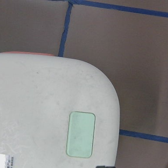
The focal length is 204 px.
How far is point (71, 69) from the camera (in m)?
0.211
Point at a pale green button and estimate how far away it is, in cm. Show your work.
Position in the image: (80, 134)
Endpoints: (78, 156), (83, 112)
Apparent size = √((83 − 78)² + (156 − 112)²) = 44 px
Real size ≈ 4.4 cm
Depth = focal length × real size / apparent size = 204 × 4.4 / 44 = 20.4 cm
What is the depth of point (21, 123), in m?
0.205
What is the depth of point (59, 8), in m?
0.407
